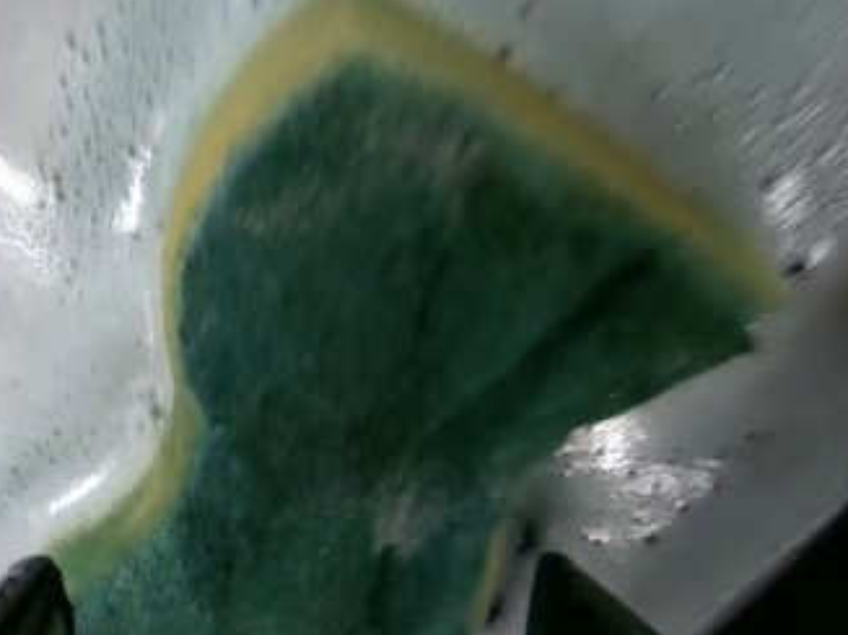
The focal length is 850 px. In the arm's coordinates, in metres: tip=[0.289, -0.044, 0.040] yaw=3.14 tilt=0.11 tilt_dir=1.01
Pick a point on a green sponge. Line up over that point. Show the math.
Green sponge: pixel (429, 353)
Where the gripper would land: (301, 490)
Offset right in the picture: about 0.015 m
Offset up in the picture: about 0.020 m
Picture right, in the arm's axes = (cos(yaw), sin(yaw)) = (cos(3.14), sin(3.14)) = (-1.000, 0.002)
Picture up, in the arm's axes = (-sin(yaw), cos(yaw)) = (-0.002, -1.000)
Move = offset right * picture right + offset up * picture up = 0.015 * (-1.000, 0.002) + 0.020 * (-0.002, -1.000) = (-0.015, -0.020) m
Target = tip + move = (0.289, -0.044) + (-0.015, -0.020) = (0.274, -0.064) m
Length of the move = sqrt((-0.015)^2 + (-0.020)^2) = 0.025 m
Already lined up (within 0.02 m)? 0.025 >= 0.02, so no
